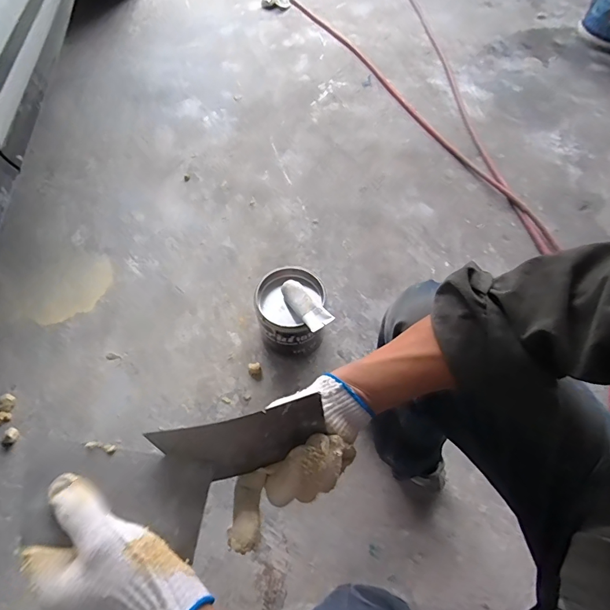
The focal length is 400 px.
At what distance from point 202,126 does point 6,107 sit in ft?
1.897

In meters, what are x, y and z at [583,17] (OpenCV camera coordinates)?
(0.987, -1.019, 1.415)

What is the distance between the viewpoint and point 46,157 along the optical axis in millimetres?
1228

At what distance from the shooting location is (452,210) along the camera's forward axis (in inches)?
45.14

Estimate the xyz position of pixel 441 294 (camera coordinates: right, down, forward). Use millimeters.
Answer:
(135, -11, 392)

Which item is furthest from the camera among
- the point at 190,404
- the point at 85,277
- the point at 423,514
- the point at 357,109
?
the point at 357,109

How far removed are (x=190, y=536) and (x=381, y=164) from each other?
1145 millimetres

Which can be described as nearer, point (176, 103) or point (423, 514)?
point (423, 514)

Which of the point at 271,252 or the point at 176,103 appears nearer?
the point at 271,252

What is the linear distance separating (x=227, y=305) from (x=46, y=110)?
37.61 inches

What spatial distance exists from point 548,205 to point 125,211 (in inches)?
47.59

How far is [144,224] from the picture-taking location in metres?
1.122

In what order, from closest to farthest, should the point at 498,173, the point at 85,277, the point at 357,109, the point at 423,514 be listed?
the point at 423,514 < the point at 85,277 < the point at 498,173 < the point at 357,109

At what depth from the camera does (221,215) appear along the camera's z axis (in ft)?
3.714

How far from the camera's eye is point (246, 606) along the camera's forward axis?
72.2 cm

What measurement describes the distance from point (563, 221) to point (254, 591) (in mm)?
1167

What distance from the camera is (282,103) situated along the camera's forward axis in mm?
1331

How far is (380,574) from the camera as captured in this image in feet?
2.390

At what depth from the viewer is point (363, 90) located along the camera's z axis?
1396 mm

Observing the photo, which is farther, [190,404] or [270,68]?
[270,68]

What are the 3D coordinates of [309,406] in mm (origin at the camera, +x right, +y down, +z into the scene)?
(4, 86, 337)

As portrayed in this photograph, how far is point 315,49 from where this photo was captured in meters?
1.485

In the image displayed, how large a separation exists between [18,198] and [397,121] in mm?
1185
